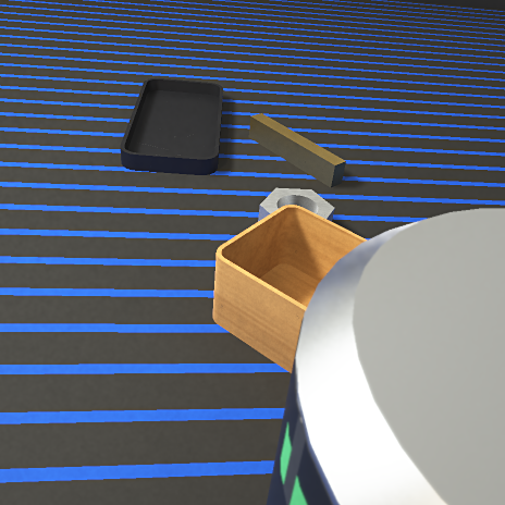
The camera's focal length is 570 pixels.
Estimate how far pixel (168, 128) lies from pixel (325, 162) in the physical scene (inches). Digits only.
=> 4.2
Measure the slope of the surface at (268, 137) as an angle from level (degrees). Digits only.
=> 90
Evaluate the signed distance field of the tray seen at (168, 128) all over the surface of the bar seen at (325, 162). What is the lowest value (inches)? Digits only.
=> 0.7
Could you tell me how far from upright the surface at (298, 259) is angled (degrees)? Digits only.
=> 0
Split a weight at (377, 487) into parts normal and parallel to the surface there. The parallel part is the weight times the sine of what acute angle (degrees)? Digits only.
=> 45
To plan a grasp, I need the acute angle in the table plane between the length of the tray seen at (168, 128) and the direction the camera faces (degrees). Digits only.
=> 4
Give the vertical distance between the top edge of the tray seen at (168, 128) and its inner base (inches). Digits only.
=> 0.3
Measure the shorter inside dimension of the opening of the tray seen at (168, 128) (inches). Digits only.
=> 2.0
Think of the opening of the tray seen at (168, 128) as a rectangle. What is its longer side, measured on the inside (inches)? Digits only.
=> 4.3
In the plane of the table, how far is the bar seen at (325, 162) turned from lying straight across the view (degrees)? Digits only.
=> 49
